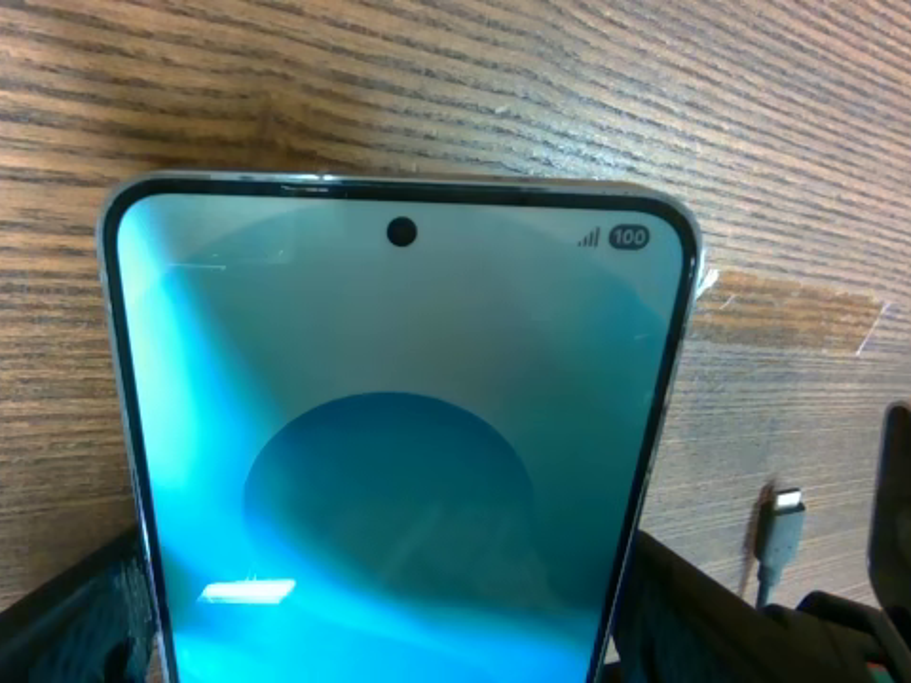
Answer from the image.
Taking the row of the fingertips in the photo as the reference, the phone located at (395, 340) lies above it.
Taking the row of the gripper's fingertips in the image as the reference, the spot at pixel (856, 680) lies below it.
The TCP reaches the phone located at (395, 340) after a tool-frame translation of 0 cm to the right, 4 cm up and 1 cm back.
